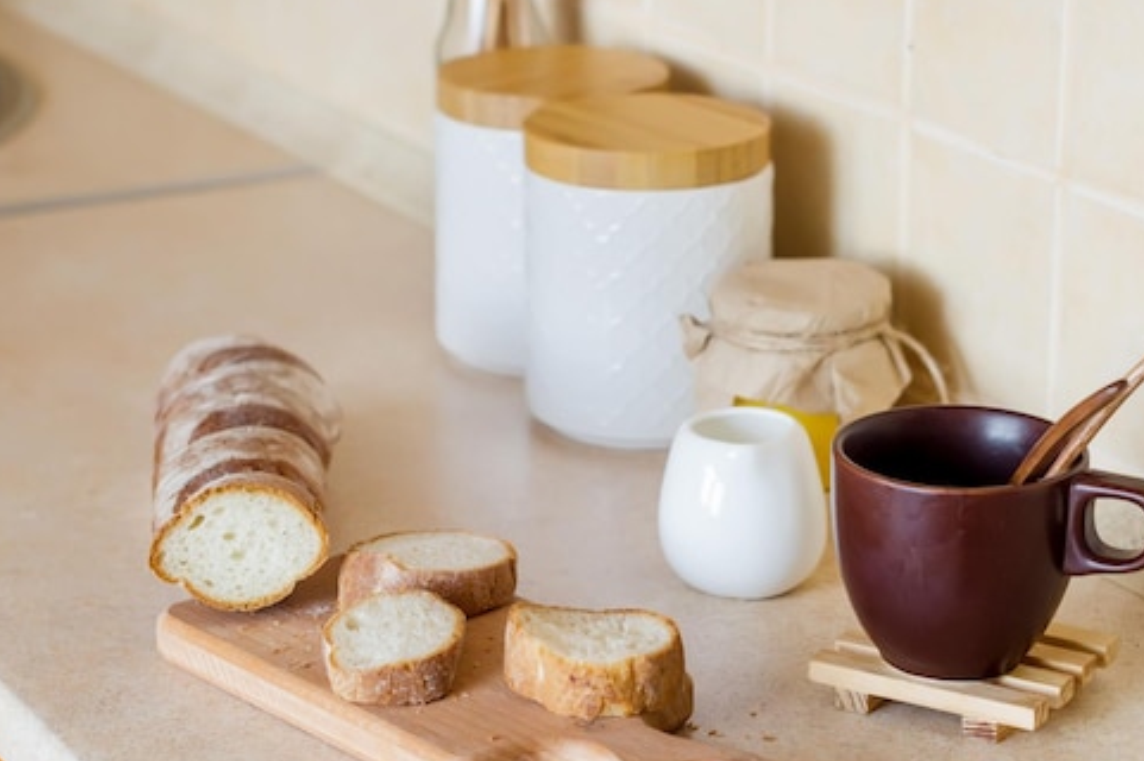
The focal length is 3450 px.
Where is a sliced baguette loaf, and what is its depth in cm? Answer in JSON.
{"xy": [241, 472], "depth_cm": 131.5}
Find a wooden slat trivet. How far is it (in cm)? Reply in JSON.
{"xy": [978, 695], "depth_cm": 124.8}
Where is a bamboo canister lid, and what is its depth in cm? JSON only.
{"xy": [648, 141], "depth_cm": 146.6}
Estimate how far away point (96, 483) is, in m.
1.471
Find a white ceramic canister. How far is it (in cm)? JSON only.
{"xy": [633, 250], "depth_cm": 146.1}
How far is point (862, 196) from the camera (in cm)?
150.1
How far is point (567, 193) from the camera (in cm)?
146.3
